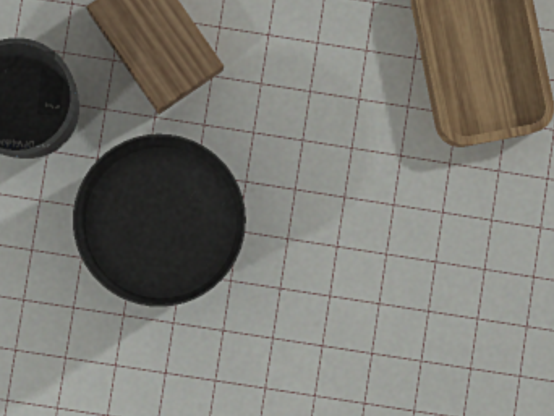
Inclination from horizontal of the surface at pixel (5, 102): 0°
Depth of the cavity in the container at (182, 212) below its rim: 61 millimetres
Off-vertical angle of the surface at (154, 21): 90°
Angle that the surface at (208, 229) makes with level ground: 0°
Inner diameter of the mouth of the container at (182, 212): 98 millimetres
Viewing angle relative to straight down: 5°
